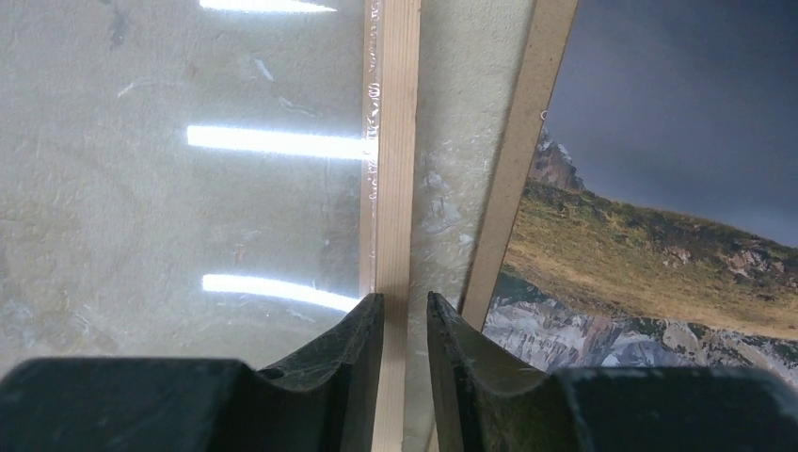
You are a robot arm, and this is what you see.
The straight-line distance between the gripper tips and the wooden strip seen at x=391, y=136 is 6 cm.
